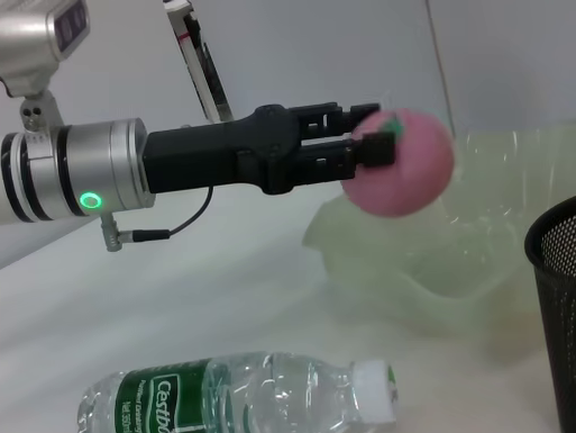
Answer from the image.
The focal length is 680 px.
<question>will need to grip the cap, how wide is it
Answer in centimetres.</question>
<answer>That'd be about 2.1 cm.</answer>
<question>Length of the cap? Answer in centimetres.</question>
<answer>3.2 cm.</answer>
<question>How far does the camera sit from the bottle? Answer in centimetres.</question>
<answer>That's 36.2 cm.</answer>
<question>What's the distance from my viewpoint to the cap? Answer in centimetres.</question>
<answer>35.2 cm, roughly.</answer>
